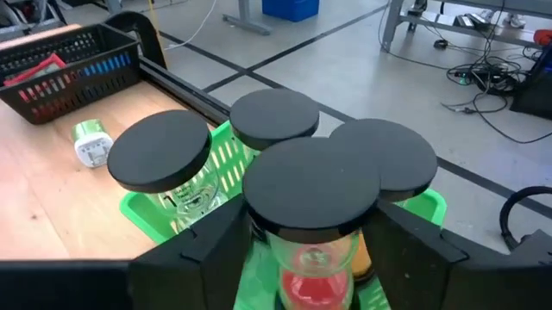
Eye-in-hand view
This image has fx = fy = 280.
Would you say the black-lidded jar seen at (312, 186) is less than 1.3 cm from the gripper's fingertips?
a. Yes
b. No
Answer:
b
